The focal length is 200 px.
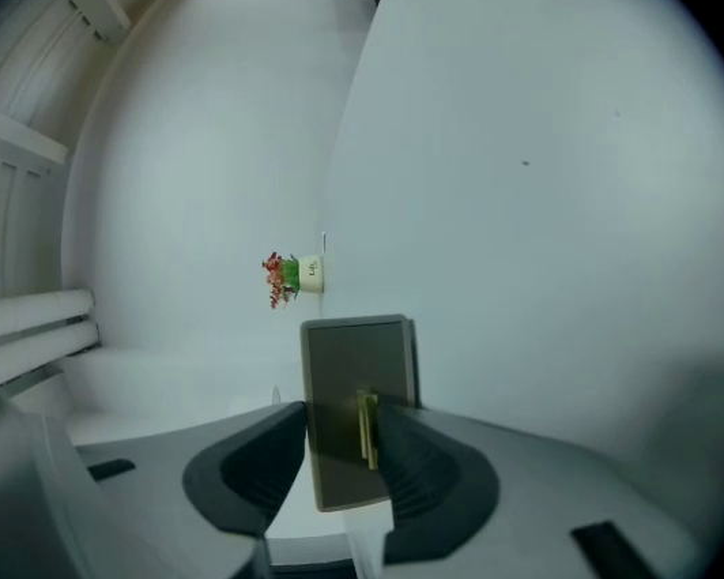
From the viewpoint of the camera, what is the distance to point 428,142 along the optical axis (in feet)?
0.331

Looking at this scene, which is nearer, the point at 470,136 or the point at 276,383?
the point at 470,136

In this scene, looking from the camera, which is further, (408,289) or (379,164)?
(379,164)

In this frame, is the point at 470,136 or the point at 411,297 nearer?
the point at 470,136

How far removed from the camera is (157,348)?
2.883ft

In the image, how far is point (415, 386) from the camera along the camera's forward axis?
123 mm

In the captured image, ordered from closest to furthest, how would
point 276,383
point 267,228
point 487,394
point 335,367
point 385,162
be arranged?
point 487,394 → point 335,367 → point 385,162 → point 276,383 → point 267,228

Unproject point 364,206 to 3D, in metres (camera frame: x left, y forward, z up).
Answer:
(-0.003, 0.218, 0.091)

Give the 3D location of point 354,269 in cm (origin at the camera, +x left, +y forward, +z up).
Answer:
(0.9, 26.2, 2.6)

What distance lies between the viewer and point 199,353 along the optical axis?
93.2 cm

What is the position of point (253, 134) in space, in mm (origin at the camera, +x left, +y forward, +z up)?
(610, 959, 941)

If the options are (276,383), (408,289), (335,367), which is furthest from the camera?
(276,383)

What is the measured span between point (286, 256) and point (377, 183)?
1.004m

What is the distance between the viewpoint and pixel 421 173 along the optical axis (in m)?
0.111

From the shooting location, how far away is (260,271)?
3.466ft

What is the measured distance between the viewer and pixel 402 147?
0.128 metres

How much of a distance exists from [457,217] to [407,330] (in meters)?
0.067

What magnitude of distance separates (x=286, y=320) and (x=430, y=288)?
1.124m

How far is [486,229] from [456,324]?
0.137 feet

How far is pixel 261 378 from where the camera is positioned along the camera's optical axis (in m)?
0.876

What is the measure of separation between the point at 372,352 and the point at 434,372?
0.036m

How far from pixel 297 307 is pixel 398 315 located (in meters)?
1.085

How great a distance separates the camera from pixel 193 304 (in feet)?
3.114
